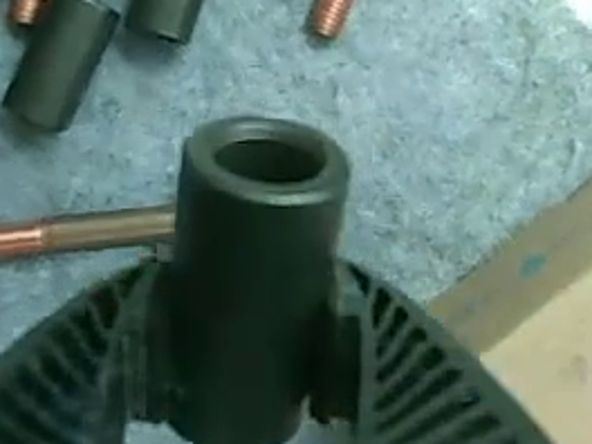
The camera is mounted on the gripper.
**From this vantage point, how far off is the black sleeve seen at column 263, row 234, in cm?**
11.0

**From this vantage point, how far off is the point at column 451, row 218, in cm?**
28.2

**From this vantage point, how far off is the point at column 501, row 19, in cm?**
27.8

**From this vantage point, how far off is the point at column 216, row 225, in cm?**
11.1

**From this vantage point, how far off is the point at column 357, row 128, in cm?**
27.5

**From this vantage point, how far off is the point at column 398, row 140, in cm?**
27.7

